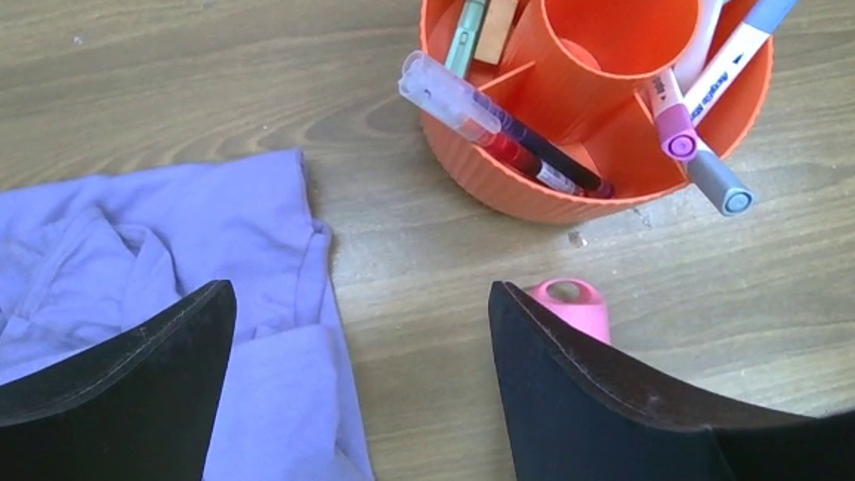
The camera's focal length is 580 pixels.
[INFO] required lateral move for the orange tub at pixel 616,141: right
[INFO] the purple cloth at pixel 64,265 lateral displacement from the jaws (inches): left by 6.2
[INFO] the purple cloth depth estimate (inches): 11.6
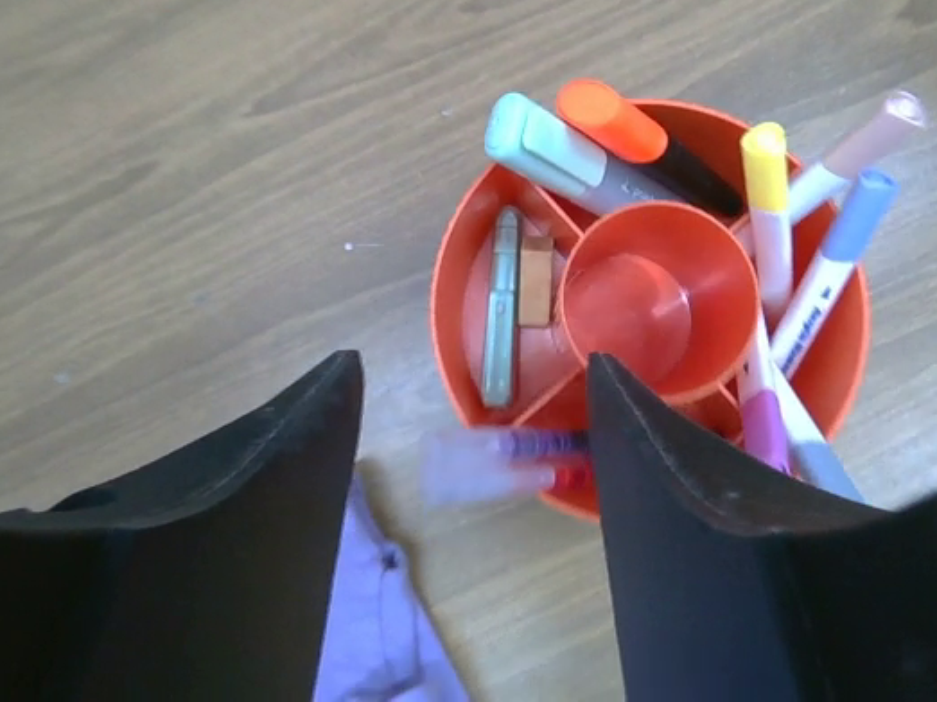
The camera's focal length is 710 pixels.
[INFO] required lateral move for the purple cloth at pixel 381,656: left
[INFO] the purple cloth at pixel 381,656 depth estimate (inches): 11.9
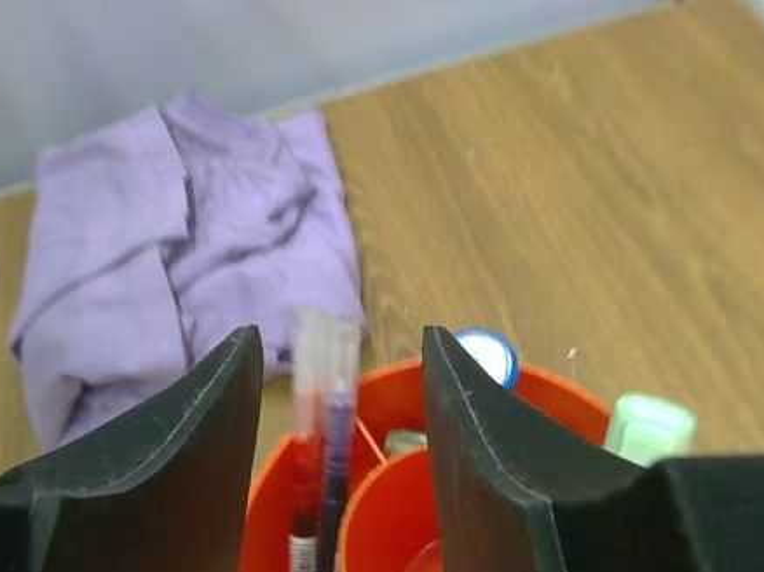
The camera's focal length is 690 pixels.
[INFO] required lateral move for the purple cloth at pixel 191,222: left
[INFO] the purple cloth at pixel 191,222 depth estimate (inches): 16.3
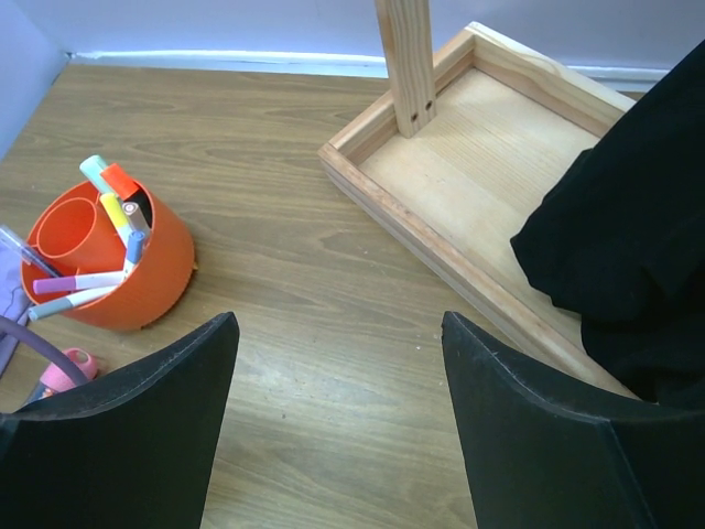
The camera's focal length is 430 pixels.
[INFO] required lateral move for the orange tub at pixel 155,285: left
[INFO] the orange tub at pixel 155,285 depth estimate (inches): 16.6
